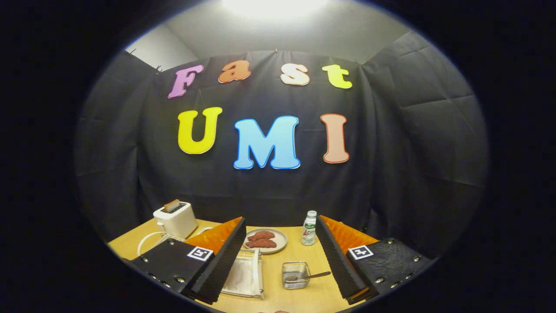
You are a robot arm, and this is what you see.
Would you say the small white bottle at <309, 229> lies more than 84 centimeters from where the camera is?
no

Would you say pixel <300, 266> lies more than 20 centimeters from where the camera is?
yes

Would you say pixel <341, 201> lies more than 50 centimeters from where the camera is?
yes

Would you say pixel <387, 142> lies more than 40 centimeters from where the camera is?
yes

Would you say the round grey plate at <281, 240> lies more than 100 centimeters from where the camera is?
no

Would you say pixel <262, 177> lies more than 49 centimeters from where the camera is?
yes

